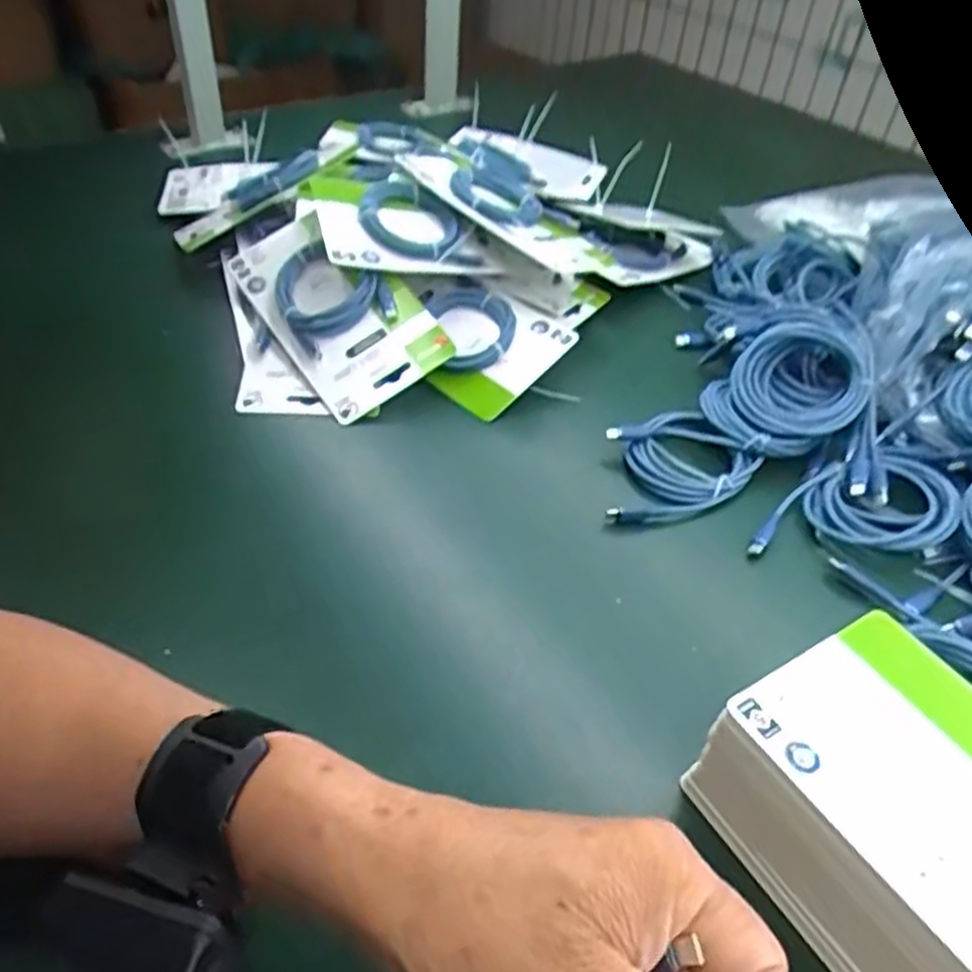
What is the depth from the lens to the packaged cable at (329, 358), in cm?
57.7
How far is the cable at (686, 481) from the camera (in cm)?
52.0
